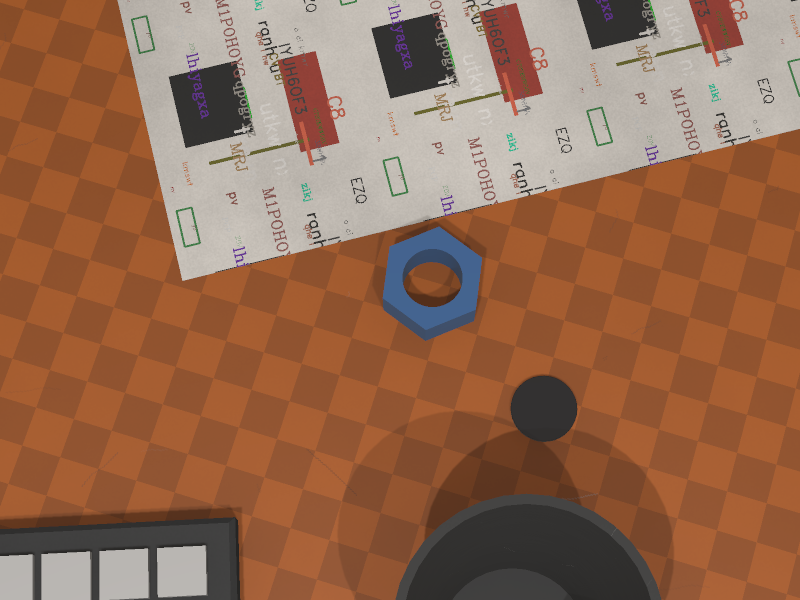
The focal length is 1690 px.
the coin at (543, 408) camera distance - 58.2 centimetres.
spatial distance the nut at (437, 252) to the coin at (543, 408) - 6.5 centimetres.
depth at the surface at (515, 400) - 58.2 centimetres.
